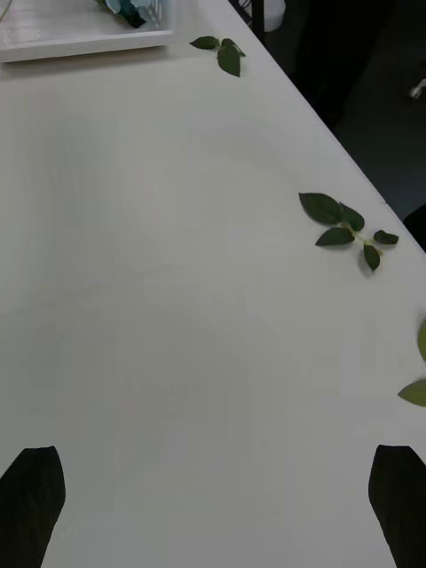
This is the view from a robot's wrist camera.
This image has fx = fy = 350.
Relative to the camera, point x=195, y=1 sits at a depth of 77.4 centimeters.
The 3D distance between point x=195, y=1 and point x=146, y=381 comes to 84.0 centimeters.
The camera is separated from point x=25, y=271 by 43.2 centimeters.
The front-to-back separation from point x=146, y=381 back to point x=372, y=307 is 6.9 centimeters.
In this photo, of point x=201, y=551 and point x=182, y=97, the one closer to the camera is point x=201, y=551.
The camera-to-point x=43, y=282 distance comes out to 42.7 centimeters.
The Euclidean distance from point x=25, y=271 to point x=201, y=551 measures 36.3 centimeters.
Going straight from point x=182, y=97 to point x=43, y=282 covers 41.0 centimeters.
